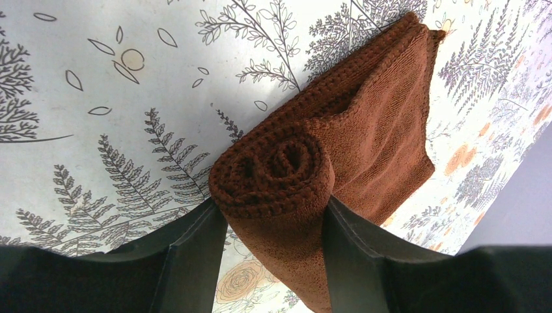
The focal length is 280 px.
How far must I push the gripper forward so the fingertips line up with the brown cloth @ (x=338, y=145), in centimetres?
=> Roughly 2.2 centimetres ahead of the tips.
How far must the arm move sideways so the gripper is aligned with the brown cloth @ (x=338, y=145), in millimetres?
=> Approximately 35 millimetres to the right.
